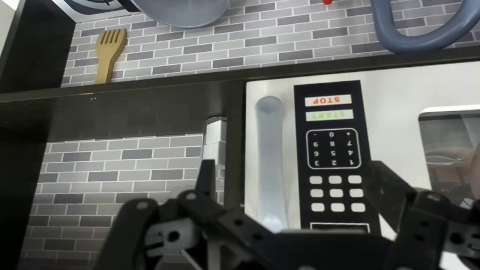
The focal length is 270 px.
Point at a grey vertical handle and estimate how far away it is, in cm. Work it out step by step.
Pixel: (269, 109)
Edges: (258, 164), (281, 163)
Apparent size = sqrt((281 - 258)**2 + (164 - 163)**2) = 23 px
Real size ~ 1.4 cm
Distance = focal length * real size / apparent size = 270 * 1.4 / 23 = 16.4 cm
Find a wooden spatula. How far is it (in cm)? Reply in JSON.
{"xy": [112, 38], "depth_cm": 41.9}
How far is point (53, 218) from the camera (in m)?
0.356
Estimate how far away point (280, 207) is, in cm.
16.0
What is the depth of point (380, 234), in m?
0.168
